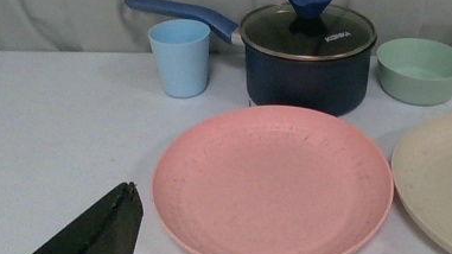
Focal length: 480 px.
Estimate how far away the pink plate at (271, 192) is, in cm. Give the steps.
Actual span ≈ 21.8 cm
Edge pixels: (153, 191), (393, 191)
Span in the image = 393 - 153 = 240 px
Distance = focal length · actual span / span in the image = 480 · 21.8 / 240 = 43.6 cm
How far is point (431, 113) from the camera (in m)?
0.593
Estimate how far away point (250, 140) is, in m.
0.528
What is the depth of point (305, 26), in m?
0.577
